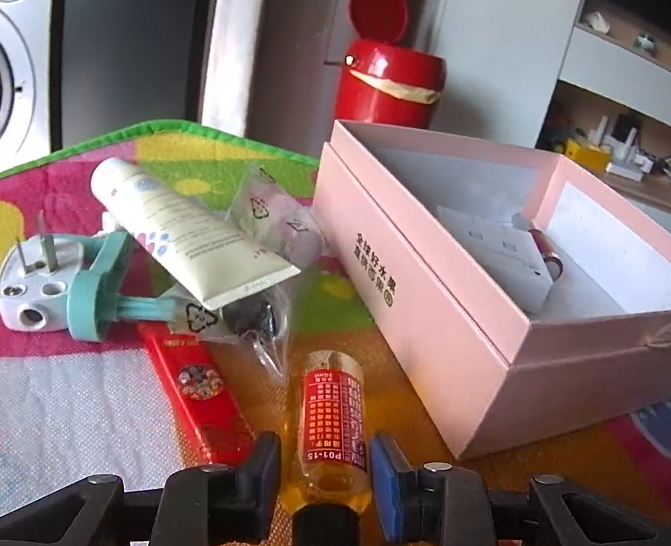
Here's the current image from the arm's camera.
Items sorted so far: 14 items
1. Checking: how far is the open pink box at pixel (457,307) from my camera right now? (Unit: mm) No need to be exact. Leave out the unit.
186
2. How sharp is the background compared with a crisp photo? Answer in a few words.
Somewhat soft and grainy
3. What's the distance from my viewpoint to the white tube at pixel (189,231)? (Unit: mm) No need to be exact. Leave out the unit.
211
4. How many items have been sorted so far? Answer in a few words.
14 items
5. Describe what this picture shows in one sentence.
A black gripper is positioned around a small bottle with a red label on a colourful surface, near a pink box, a white tube, a red packet, a plug adapter and some clear plastic.
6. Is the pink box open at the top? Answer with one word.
Yes
7. Is it the small amber bottle at pixel (331,417) or the teal-and-white plug adapter at pixel (52,287) that's closer to the camera?
small amber bottle
8. Range to the flat red packet at pixel (197,389)? (Unit: mm) No need to be exact. Leave out the unit.
180
